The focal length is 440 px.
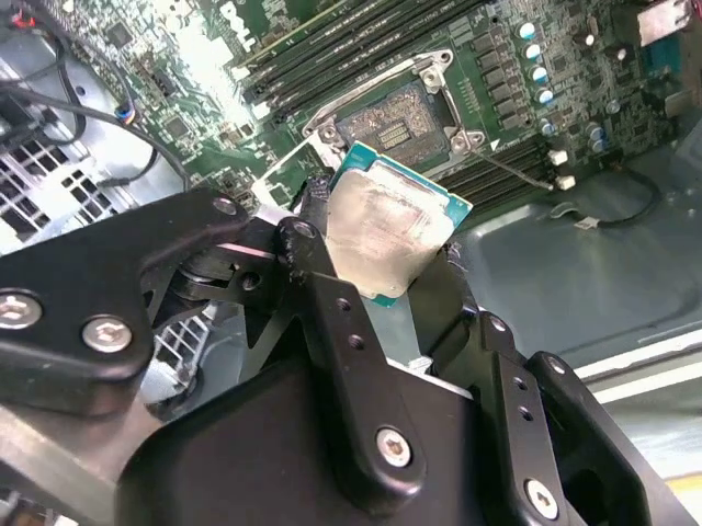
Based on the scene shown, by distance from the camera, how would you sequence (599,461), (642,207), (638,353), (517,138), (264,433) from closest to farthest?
(264,433)
(599,461)
(638,353)
(642,207)
(517,138)

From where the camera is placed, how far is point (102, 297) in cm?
6.5

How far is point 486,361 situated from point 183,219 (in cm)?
7.4

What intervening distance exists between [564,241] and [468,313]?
7.14 inches

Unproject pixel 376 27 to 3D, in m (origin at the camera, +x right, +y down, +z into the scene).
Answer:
(0.016, -0.132, 0.245)

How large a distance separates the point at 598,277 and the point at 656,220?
49 mm

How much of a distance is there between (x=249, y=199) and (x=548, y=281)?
204 mm

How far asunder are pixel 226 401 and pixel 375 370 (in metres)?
0.025

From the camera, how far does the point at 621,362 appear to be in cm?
18.9

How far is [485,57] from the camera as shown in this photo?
24.9 cm

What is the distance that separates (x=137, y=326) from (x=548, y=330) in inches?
8.43

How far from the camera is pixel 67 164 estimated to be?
0.972 ft

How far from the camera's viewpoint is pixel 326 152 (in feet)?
0.916

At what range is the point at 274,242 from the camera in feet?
0.367

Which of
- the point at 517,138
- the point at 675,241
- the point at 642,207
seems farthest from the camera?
the point at 517,138

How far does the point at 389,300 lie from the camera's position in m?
0.162

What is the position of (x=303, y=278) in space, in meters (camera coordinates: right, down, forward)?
(-0.010, 0.004, 0.092)

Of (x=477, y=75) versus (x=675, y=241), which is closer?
(x=675, y=241)

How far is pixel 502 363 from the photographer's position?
0.322 feet

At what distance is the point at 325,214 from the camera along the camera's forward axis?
0.128 metres

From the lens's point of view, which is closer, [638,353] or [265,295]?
[265,295]

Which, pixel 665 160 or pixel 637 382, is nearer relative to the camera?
pixel 637 382

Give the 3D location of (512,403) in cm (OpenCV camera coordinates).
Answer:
(3.2, 2.8, 8.6)
